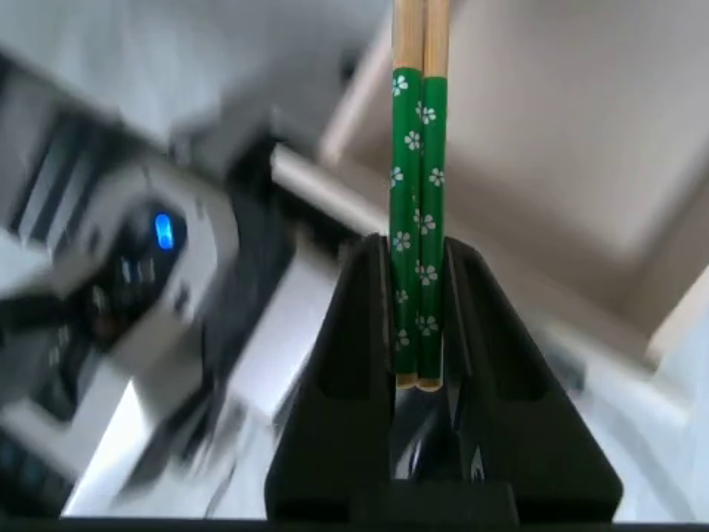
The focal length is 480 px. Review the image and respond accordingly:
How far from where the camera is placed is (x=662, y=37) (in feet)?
1.50

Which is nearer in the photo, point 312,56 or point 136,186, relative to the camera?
point 136,186

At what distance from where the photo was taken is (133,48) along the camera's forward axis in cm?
108.4

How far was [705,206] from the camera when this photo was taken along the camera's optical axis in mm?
428

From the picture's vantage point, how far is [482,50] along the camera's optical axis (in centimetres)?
50.9

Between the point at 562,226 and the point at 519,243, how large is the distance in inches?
1.92

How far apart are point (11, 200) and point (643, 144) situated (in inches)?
24.70

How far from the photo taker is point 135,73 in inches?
43.27

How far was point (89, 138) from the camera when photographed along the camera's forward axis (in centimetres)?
44.1

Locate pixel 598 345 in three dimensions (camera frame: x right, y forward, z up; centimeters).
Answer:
(19.2, 36.9, -6.2)

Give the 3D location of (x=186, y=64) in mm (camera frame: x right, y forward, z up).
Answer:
(-357, 1047, 432)

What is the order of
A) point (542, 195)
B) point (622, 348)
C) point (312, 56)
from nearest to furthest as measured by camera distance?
point (622, 348), point (542, 195), point (312, 56)

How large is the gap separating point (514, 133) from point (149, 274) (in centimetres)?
39.6

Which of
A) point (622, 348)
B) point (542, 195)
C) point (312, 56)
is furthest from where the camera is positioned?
point (312, 56)

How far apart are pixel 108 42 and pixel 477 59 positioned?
945mm

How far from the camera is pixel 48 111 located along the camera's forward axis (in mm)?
448

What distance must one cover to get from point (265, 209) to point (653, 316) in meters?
0.35

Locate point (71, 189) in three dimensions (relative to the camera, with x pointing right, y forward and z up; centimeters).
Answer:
(-25.9, 45.3, 7.0)

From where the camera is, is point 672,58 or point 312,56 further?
point 312,56

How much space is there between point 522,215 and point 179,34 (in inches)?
34.17

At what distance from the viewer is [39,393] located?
16.03 inches

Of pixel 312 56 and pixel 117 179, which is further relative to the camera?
pixel 312 56

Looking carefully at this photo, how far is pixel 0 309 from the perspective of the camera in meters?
0.39
